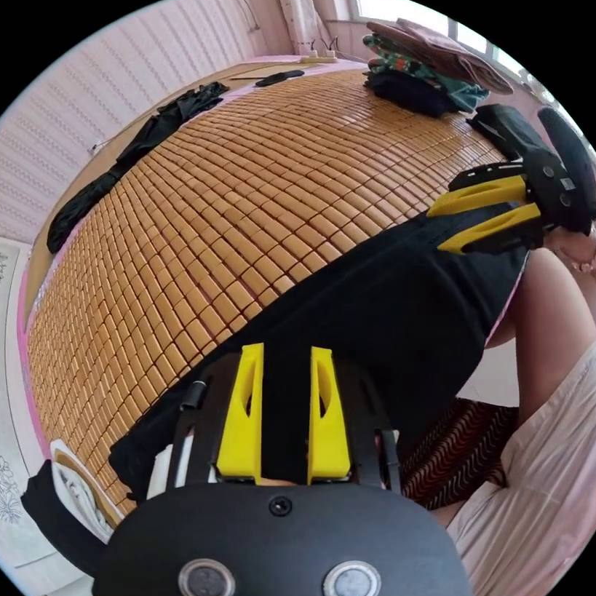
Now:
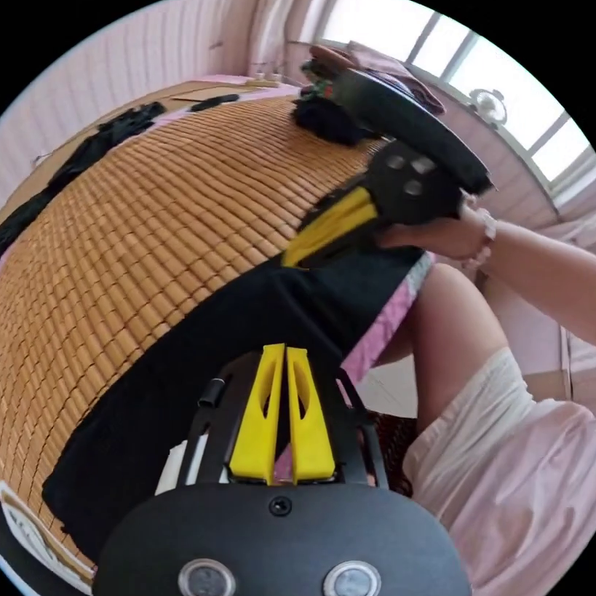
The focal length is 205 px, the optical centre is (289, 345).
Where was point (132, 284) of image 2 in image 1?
[240, 239]
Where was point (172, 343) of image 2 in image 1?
[298, 297]
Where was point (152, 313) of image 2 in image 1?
[269, 266]
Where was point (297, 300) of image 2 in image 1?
[429, 261]
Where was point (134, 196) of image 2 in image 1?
[226, 159]
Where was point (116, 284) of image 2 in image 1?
[221, 239]
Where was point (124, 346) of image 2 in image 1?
[235, 301]
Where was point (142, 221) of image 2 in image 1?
[241, 180]
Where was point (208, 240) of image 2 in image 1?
[323, 197]
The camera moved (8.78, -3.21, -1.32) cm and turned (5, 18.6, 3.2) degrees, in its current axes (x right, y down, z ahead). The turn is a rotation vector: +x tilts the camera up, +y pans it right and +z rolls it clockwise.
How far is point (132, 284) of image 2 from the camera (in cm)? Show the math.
Match in image 1: (240, 239)
Lens distortion: too large to triangulate
Depth by eye ~ 27.0 cm
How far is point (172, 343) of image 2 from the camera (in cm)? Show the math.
Match in image 1: (298, 297)
Lens distortion: too large to triangulate
Depth by eye ~ 25.2 cm
